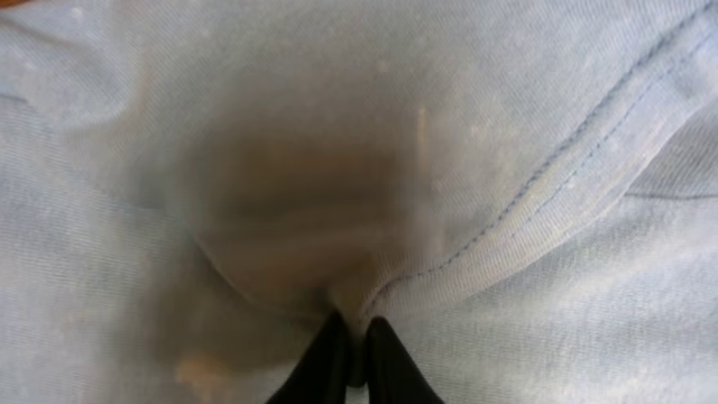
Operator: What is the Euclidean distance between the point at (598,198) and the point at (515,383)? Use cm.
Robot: About 5.4 cm, straight-line.
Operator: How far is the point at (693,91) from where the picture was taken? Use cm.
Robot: Depth: 8.8 cm.
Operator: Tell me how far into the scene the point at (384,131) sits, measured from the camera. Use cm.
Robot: Roughly 9.0 cm.
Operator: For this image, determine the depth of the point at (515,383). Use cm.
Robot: 9.9 cm or so.
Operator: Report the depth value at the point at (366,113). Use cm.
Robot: It's roughly 9.0 cm from the lens.
